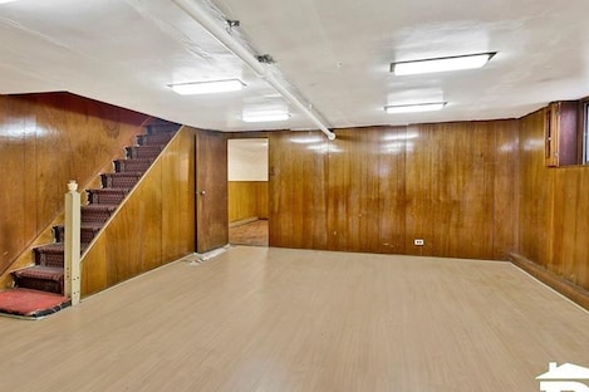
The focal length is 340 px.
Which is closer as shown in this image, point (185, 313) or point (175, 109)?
point (185, 313)

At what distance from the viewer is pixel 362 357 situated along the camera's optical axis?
258 centimetres

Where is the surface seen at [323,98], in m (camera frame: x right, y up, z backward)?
(0.34, 1.15, -3.99)

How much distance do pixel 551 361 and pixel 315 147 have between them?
4.78m

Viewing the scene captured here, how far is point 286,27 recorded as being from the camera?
204 cm

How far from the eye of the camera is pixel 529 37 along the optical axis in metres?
2.23

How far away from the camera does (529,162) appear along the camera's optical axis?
506cm

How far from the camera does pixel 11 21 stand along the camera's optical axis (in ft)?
6.46

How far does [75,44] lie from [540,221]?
222 inches

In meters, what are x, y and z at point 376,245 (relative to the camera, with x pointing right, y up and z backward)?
(1.49, -0.90, -6.26)

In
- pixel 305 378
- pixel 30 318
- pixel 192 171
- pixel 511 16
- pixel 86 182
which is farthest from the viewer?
pixel 192 171

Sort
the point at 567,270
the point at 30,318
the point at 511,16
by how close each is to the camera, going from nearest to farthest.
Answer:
the point at 511,16, the point at 30,318, the point at 567,270

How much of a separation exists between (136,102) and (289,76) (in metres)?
2.18

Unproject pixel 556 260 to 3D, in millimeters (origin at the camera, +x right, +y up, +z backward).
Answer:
(3251, -798, -4275)

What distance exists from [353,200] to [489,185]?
2.25m

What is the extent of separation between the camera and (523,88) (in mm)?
3597

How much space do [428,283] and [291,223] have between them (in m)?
2.96

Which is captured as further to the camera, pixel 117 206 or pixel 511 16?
pixel 117 206

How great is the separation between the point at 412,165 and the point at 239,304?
393cm

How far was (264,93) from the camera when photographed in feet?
12.0

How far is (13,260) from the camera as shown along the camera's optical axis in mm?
3871

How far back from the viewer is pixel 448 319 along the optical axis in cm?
329
